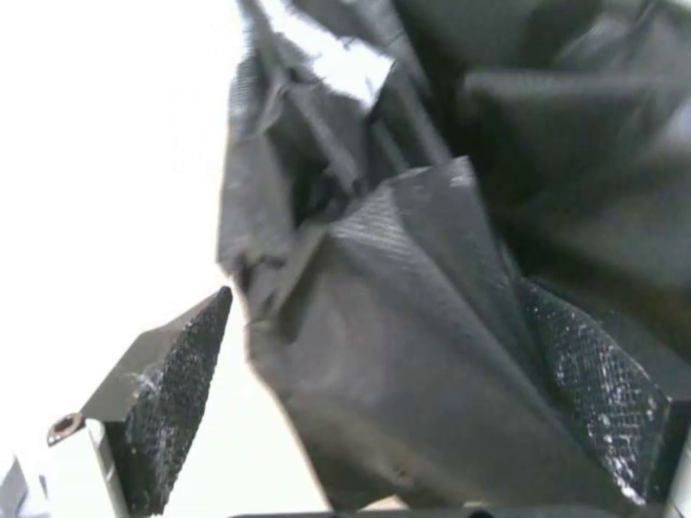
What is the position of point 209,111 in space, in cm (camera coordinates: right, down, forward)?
(-9.3, -7.9, 24.1)

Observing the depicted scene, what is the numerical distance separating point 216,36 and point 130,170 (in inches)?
3.50

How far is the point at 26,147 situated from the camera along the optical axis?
0.220 m

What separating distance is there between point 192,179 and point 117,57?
0.241 ft

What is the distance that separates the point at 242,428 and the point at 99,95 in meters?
0.197

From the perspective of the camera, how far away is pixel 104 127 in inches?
8.99

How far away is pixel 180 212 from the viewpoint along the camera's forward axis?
0.811ft

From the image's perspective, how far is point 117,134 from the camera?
0.755 ft

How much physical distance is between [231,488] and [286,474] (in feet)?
0.135

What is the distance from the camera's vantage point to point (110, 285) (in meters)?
0.238

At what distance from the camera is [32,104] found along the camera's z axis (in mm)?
219

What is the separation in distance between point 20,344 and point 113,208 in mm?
88

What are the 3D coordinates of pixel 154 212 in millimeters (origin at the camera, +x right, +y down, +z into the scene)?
(-132, -26, 241)

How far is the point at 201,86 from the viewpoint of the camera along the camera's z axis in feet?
0.777

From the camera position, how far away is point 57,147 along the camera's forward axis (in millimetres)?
223

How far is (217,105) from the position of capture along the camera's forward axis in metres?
0.244

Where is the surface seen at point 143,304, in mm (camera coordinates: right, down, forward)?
(-141, 22, 244)

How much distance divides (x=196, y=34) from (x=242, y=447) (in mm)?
221
